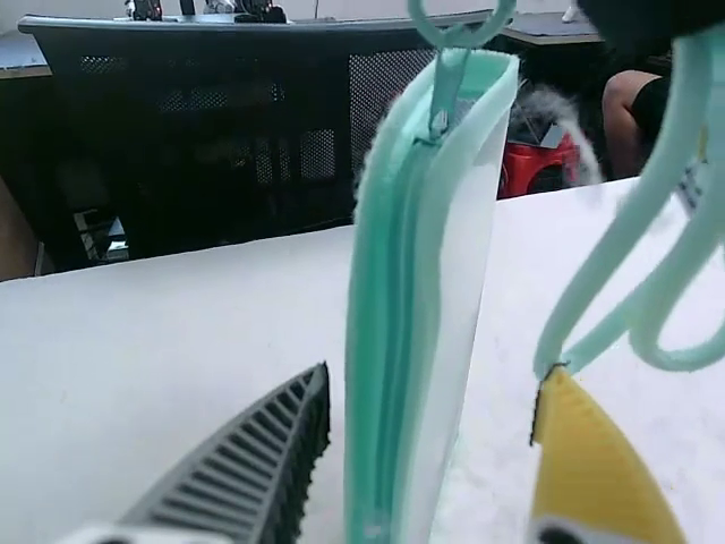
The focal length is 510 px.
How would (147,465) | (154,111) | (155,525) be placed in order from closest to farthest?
(155,525), (147,465), (154,111)

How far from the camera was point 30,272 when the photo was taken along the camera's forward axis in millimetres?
1259

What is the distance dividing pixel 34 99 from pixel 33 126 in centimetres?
6.9

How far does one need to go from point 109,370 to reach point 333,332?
15.9cm

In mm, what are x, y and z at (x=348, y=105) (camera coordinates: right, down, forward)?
(-16, -206, 630)

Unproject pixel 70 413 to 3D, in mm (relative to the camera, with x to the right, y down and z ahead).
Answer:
(-185, 89, 327)

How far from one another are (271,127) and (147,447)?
42.0 cm

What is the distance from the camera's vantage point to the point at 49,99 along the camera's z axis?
1.357 metres

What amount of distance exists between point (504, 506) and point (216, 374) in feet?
0.660

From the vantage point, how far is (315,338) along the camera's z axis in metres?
0.384

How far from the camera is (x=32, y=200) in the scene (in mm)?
1392

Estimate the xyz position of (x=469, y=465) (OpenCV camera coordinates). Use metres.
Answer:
(0.061, 0.107, 0.286)

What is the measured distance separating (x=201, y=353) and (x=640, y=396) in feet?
0.978

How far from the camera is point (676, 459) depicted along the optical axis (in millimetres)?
287

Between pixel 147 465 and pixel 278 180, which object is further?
pixel 278 180

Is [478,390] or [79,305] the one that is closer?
[478,390]

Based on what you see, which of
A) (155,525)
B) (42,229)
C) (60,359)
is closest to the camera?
(155,525)

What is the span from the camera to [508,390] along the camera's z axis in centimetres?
33.3

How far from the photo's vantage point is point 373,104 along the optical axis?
0.644m

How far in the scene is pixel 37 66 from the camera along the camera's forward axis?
51.23 inches

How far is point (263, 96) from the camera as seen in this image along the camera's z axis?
22.82 inches

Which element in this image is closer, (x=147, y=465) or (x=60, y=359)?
(x=147, y=465)

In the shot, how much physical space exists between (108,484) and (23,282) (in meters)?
0.257
